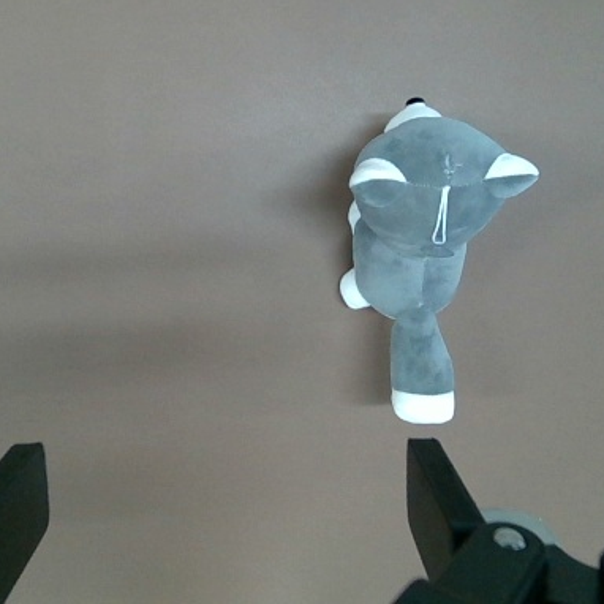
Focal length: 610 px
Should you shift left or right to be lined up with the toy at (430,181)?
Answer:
Right
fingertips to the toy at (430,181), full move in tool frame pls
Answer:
Right 13.3cm, up 6.0cm and forward 29.3cm
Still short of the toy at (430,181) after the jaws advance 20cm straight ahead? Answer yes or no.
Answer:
Yes
